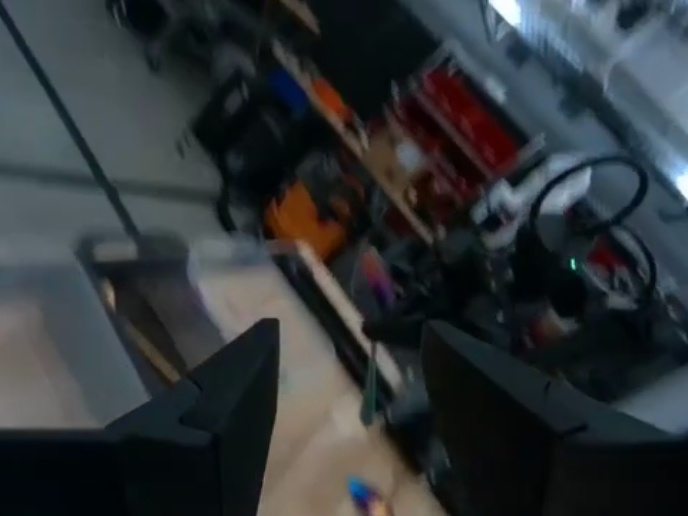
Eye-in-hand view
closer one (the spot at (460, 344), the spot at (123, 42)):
the spot at (460, 344)
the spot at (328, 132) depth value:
3.2 meters
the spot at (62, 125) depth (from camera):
2.0 meters
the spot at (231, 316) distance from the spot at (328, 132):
2.8 meters
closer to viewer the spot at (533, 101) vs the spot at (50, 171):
the spot at (50, 171)
